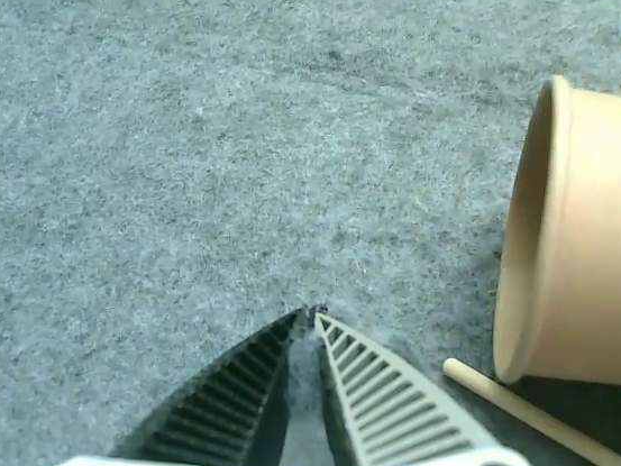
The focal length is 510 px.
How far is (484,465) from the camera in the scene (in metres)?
0.07

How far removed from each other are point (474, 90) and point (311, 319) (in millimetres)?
107

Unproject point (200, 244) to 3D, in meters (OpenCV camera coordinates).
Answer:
(-0.040, 0.004, 0.185)

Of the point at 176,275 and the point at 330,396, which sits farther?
the point at 176,275

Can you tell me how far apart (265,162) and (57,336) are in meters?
0.10

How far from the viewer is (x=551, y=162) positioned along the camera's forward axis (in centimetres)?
9.3

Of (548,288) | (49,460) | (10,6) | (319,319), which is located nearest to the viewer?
(548,288)

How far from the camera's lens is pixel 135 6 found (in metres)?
0.25

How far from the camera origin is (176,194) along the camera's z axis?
0.20m

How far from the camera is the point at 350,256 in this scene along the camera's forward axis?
0.551 ft

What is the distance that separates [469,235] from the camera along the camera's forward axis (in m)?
0.16

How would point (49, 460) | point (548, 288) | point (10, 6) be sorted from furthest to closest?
point (10, 6)
point (49, 460)
point (548, 288)

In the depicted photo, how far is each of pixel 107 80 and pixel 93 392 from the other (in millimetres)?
135

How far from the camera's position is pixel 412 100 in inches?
7.34

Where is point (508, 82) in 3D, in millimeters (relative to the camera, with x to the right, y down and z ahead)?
(70, -53, 179)

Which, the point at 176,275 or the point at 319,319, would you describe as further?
the point at 176,275

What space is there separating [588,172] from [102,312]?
0.16 meters

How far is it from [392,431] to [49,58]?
24.0 cm

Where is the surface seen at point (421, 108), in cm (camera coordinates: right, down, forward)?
(4.0, -4.5, 18.4)

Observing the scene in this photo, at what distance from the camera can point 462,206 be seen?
16.5 centimetres

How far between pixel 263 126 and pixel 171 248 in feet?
0.19

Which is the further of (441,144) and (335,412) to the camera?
(441,144)

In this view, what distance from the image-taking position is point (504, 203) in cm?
16.2
